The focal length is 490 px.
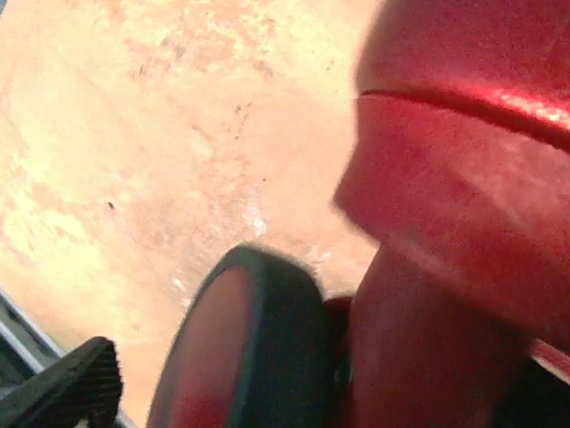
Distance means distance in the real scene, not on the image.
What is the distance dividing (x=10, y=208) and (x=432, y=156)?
1.452ft

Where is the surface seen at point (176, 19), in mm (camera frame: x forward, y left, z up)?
(364, 83, 149)

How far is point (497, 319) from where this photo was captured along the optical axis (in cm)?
6.1

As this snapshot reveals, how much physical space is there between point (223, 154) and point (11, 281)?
0.228m

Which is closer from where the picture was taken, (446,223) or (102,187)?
(446,223)

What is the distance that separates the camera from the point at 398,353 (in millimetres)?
70

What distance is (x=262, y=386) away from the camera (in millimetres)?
71

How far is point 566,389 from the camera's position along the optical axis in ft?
0.230

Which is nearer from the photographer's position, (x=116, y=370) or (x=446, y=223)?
(x=446, y=223)

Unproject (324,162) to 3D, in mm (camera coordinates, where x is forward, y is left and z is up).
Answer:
(314, -26, 34)

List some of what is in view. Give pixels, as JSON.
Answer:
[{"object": "black-rimmed wheel", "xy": [241, 379]}]

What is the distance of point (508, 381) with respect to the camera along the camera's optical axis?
7.3 cm

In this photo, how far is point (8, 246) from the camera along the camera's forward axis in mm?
420

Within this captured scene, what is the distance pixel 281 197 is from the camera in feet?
1.064

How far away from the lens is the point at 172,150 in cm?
35.9

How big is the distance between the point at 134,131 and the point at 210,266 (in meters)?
0.124

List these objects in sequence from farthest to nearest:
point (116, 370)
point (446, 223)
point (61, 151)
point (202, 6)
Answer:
point (61, 151), point (202, 6), point (116, 370), point (446, 223)

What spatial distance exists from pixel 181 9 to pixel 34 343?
29.7 cm
